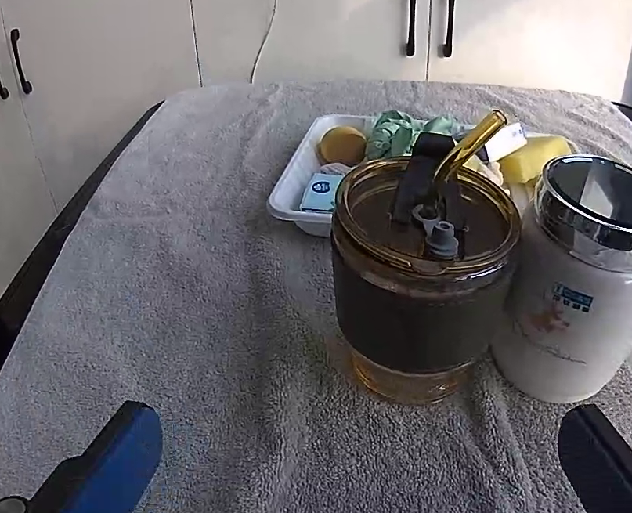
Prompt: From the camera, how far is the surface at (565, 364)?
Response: 8.8 in

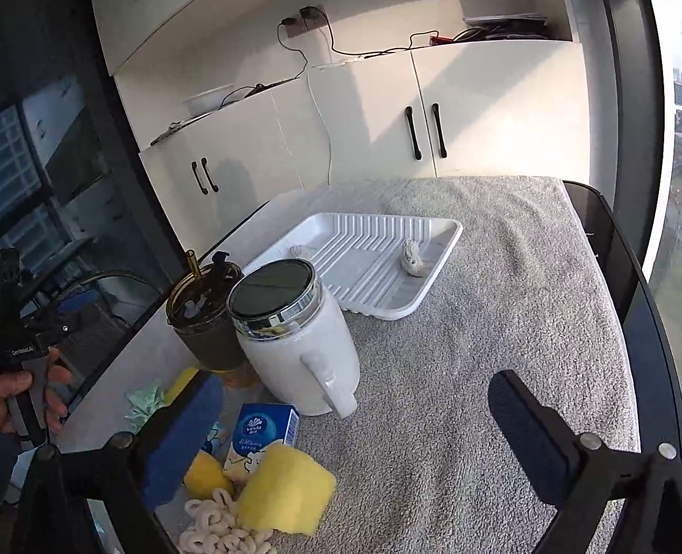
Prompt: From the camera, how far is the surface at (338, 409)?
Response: 8.6 in

